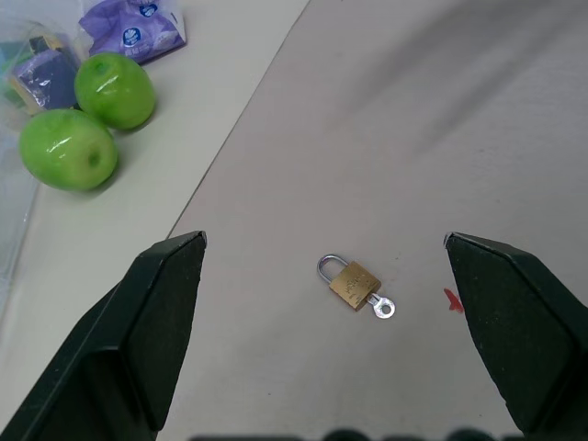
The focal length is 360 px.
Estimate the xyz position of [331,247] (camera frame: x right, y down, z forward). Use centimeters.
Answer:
(2.5, 1.7, 23.7)

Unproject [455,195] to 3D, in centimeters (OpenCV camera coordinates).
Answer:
(10.4, -1.7, 23.3)

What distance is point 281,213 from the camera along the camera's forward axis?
0.26m

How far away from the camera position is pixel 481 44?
0.30 metres

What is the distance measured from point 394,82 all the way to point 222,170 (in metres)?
0.16

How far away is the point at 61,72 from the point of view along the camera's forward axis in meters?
0.39

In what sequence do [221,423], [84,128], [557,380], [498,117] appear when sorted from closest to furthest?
[557,380] → [221,423] → [498,117] → [84,128]

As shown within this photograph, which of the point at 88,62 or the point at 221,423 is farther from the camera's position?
the point at 88,62

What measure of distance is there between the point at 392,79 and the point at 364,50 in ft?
0.19

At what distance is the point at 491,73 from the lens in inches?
11.15

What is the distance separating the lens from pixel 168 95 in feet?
1.32

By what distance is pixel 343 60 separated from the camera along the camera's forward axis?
0.35 meters

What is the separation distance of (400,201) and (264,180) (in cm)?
10.6

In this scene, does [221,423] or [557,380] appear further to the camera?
[221,423]

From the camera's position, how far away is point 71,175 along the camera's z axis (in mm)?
320

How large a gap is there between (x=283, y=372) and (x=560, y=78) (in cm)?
28.2

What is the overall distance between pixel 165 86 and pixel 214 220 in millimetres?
220

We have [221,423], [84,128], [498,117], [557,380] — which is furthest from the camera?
[84,128]

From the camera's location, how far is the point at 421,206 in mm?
235

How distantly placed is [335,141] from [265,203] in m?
0.07

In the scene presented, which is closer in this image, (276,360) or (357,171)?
(276,360)

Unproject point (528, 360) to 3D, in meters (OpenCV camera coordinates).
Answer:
(0.046, 0.027, 0.070)

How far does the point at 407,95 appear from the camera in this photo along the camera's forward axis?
0.29 meters
